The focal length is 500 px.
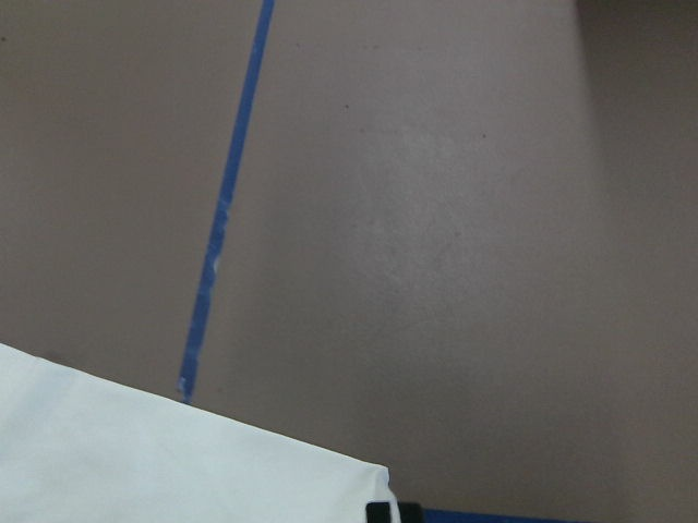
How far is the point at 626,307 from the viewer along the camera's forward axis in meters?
0.298

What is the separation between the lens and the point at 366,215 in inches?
13.01

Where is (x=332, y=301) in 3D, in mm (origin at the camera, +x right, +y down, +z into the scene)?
(-11, 25, 308)

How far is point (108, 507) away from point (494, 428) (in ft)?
0.690

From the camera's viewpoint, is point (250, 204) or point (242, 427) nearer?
point (242, 427)

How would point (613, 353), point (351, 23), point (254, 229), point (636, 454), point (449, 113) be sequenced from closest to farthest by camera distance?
point (636, 454)
point (613, 353)
point (254, 229)
point (449, 113)
point (351, 23)

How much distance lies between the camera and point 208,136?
362 millimetres

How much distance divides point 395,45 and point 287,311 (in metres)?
0.225

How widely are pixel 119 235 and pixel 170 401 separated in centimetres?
11.8

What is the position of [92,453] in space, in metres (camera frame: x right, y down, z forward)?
(-0.143, 0.108, 0.279)

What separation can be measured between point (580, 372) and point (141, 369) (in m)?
0.254

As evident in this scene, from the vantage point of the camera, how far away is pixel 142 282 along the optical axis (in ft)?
1.047

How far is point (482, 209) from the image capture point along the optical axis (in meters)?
0.328

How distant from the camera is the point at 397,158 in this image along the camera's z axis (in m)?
0.347

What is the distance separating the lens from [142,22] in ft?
1.350

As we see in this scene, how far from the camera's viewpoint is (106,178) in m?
0.352

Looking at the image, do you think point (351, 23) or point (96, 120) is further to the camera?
point (351, 23)

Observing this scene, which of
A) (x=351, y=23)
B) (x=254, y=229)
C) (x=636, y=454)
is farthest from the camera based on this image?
(x=351, y=23)

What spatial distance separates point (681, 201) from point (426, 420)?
21.8 cm

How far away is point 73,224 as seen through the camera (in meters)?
0.338

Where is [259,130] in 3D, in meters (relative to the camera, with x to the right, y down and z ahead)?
(-0.066, -0.093, 0.362)

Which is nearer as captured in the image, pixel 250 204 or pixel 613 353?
pixel 613 353

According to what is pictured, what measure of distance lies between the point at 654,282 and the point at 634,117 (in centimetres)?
12.4
